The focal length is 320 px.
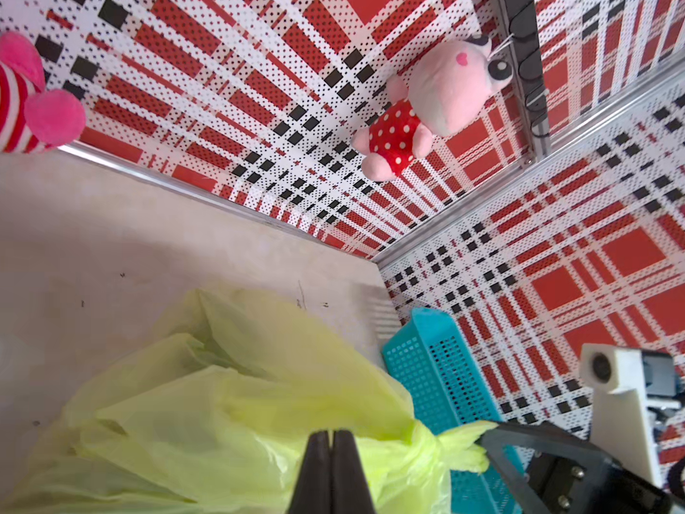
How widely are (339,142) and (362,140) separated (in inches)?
3.34

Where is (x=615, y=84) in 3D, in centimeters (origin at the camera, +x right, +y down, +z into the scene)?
(52.2, -31.0, 65.8)

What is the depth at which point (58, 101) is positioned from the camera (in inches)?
10.57

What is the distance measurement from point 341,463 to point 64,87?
45.5cm

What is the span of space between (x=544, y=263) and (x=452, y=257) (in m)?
0.196

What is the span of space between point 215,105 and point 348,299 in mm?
409

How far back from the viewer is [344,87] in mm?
464

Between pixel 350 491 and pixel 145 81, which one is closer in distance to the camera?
pixel 350 491

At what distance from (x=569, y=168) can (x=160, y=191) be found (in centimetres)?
80.9

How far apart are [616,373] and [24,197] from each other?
1.659 ft

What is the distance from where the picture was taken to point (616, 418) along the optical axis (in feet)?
0.816

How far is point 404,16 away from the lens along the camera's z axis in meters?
0.404

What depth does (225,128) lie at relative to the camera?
45.6 centimetres

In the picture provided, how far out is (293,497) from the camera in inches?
2.67

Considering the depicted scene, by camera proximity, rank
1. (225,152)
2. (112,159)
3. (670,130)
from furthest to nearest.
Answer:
(670,130) → (225,152) → (112,159)

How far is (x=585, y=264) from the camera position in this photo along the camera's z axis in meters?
0.694

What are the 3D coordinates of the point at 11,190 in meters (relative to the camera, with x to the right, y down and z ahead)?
(-0.299, -0.056, 0.281)

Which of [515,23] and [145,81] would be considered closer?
[145,81]

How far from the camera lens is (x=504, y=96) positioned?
1.902ft

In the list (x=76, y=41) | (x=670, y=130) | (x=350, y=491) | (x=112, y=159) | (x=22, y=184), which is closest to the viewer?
(x=350, y=491)

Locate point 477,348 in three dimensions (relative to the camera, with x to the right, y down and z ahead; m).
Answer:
(0.317, 0.204, 0.783)

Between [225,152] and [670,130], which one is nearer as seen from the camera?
[225,152]

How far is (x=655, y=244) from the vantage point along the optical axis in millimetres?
639
